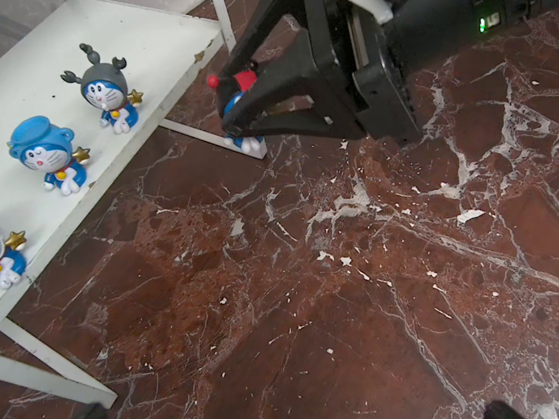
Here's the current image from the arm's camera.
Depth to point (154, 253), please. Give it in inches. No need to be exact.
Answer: Depth: 17 inches.
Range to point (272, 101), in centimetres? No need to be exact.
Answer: About 19 centimetres from the camera.
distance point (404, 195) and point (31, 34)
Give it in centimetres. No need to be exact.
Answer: That's roughly 41 centimetres.
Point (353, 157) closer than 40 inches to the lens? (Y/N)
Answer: Y
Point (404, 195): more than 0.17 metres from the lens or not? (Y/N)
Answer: Y
